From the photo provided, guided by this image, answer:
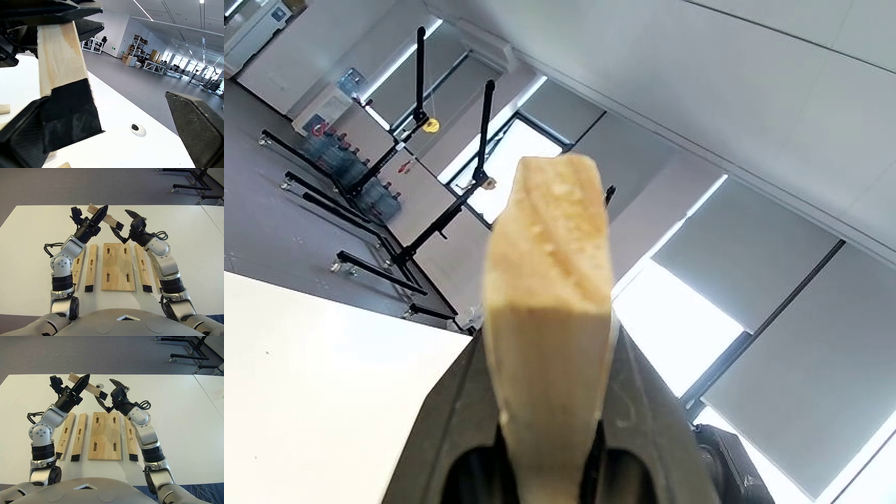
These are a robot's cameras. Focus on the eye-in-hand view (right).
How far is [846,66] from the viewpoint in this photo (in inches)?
60.13

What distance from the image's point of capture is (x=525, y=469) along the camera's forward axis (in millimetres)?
59

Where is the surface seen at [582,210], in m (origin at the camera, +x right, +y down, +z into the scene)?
(0.005, -0.013, 0.063)

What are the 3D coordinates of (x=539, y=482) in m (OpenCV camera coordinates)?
(-0.004, 0.039, 0.060)

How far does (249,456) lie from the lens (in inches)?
9.44

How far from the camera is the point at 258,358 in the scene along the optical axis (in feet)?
1.043

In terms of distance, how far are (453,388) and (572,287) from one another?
3.0 cm

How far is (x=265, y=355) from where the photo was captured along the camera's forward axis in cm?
32.6

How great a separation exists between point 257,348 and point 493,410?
0.404 meters

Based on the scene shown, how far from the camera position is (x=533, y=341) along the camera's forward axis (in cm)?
5.6

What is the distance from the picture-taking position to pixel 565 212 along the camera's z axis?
0.203ft

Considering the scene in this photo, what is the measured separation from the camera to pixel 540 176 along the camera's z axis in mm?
66

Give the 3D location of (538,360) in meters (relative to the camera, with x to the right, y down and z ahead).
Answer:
(-0.004, 0.015, 0.056)

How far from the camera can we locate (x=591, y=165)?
78 mm
